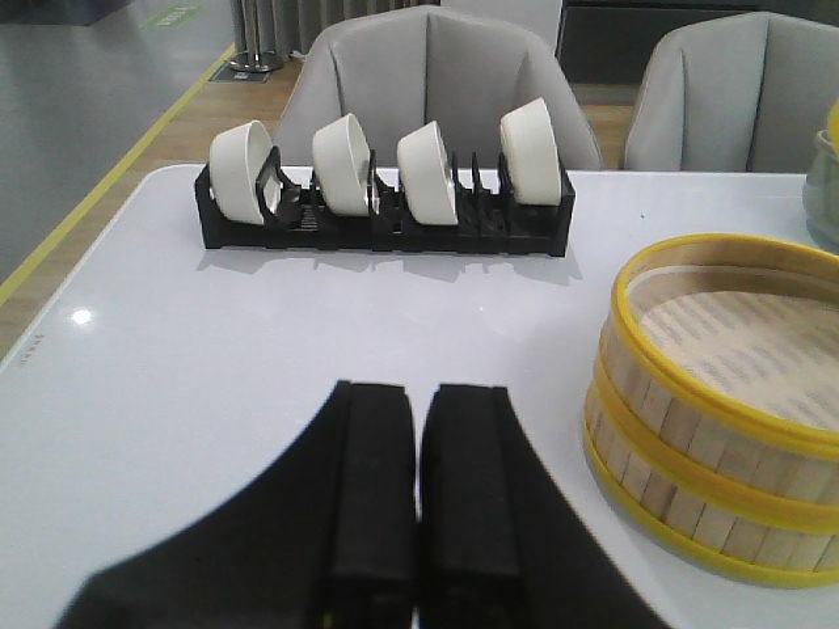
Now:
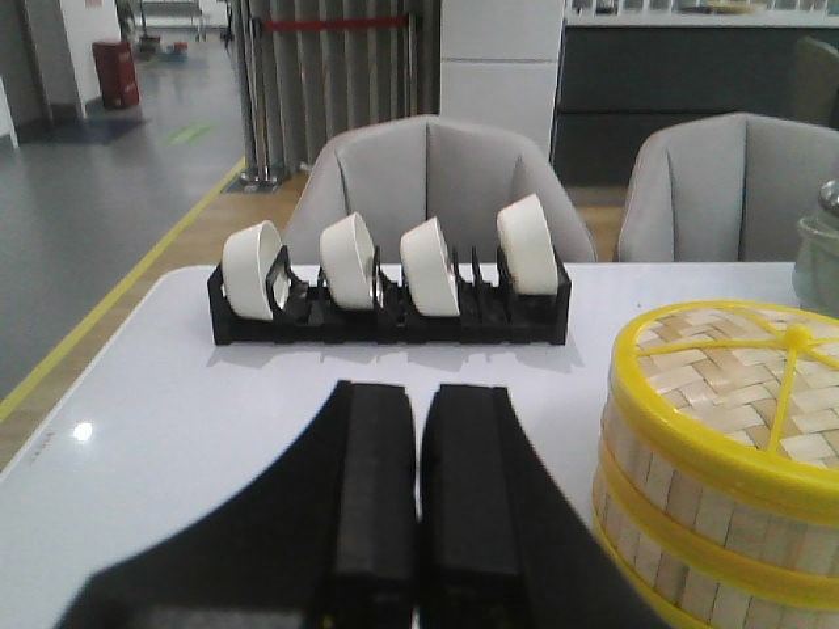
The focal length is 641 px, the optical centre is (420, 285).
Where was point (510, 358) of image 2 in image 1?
[508, 269]
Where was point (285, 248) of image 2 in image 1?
[275, 149]
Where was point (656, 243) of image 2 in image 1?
[664, 148]
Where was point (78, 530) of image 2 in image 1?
[71, 435]
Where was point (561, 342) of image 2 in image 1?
[561, 254]
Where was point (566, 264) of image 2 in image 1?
[570, 171]
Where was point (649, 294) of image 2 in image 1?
[653, 205]
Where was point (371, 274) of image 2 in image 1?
[366, 179]
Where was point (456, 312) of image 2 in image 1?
[454, 221]
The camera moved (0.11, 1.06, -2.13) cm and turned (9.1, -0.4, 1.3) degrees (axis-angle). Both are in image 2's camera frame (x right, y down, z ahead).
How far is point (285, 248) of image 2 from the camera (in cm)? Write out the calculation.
In image 1: (275, 149)
Lens distortion: small
With the camera's turn undone = (275, 149) rotated by (-9.1, 0.4, -1.3) degrees = (281, 256)
Disparity in y = 256 - 248 = 8 px, too small to triangulate
Depth ~ 79.7 cm
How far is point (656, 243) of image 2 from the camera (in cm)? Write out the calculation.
In image 1: (664, 148)
Lens distortion: small
With the camera's turn undone = (664, 148) rotated by (-9.1, 0.4, -1.3) degrees = (662, 246)
Disparity in x = 662 - 656 = 6 px, too small to triangulate
Depth ~ 103.7 cm
